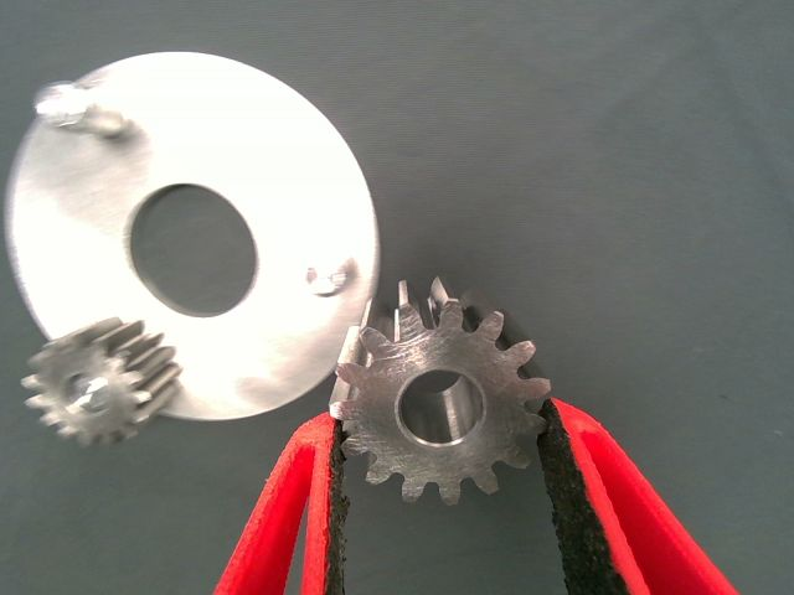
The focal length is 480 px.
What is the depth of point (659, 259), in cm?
17.8
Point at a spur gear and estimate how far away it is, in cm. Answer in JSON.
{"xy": [437, 399], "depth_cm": 10.1}
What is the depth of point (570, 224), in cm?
17.5
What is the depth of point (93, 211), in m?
0.170
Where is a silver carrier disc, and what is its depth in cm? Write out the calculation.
Pixel: (166, 120)
Edge pixels: (128, 319), (284, 84)
Span in the image = √((284 − 128)² + (319 − 84)²) = 282 px
True span ≈ 10.4 cm
Depth = focal length × true span / span in the image = 480 × 10.4 / 282 = 17.7 cm
